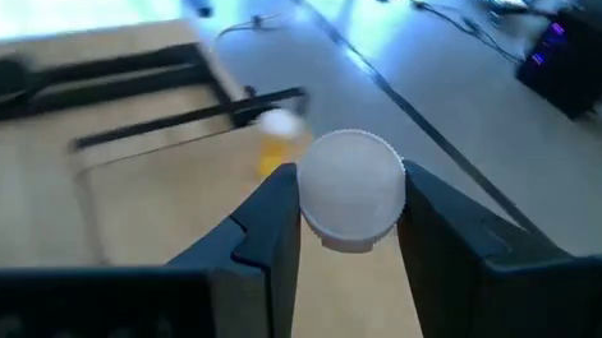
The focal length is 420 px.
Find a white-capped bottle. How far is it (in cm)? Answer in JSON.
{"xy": [352, 189], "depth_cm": 9.5}
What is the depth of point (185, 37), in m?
0.696
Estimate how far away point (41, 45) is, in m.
0.615
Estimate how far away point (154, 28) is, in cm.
70.2
